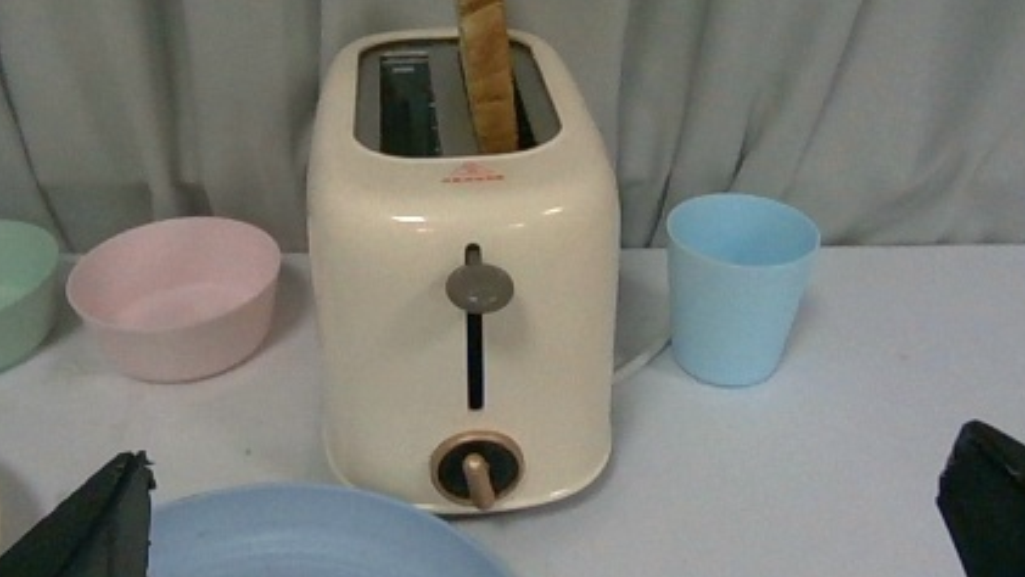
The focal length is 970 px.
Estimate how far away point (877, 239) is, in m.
0.622
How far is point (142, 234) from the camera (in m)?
0.578
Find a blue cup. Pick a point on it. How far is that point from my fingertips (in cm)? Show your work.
Where the fingertips would meet: pixel (506, 458), depth ≈ 10.0 cm
Blue cup: pixel (746, 315), depth ≈ 47.9 cm
Ahead = object depth − fingertip depth = 47.9 − 10.0 = 37.9 cm
Right of the fingertips ≈ 14.8 cm
Down from the fingertips ≈ 1.4 cm
Straight-line distance = √(ahead² + right² + down²) = √(37.9² + 14.8² + 1.4²) = 40.7 cm
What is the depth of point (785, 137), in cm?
56.1
